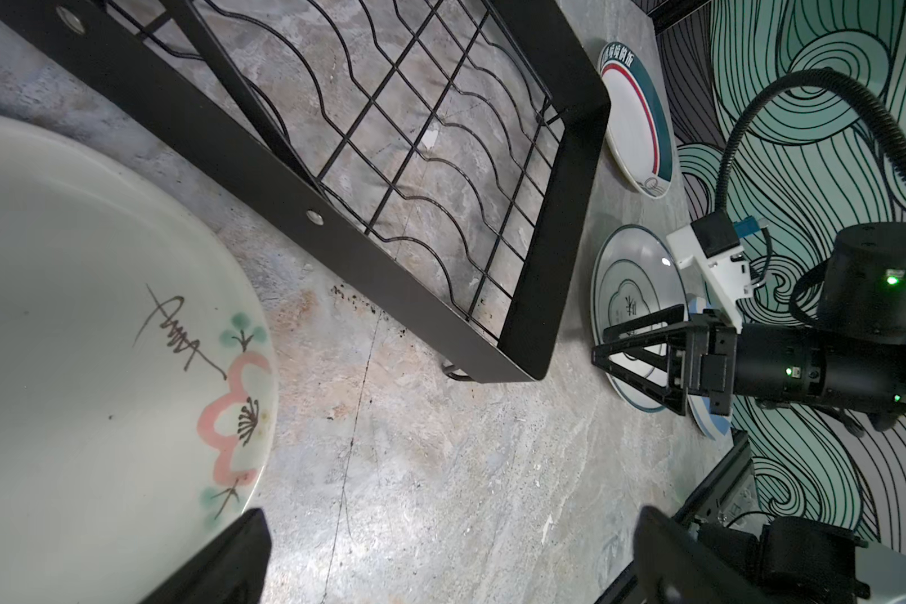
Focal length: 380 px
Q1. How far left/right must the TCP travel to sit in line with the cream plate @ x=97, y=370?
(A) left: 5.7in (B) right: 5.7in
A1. A

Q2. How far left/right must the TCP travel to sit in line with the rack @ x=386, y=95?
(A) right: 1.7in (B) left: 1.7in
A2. B

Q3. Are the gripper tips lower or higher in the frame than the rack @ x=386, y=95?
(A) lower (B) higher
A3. A

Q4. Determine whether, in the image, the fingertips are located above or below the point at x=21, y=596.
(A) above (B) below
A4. A

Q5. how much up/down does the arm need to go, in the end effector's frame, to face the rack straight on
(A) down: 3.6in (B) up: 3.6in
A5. B

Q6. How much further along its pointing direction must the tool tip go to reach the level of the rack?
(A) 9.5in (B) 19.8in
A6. A

